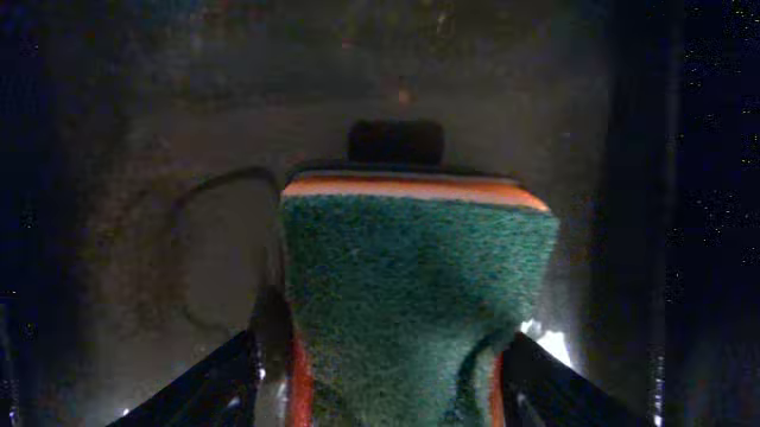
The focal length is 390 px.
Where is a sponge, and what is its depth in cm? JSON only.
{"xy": [416, 271], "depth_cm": 7.9}
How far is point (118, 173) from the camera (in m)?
0.102
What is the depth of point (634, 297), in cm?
10.7
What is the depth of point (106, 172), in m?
0.102
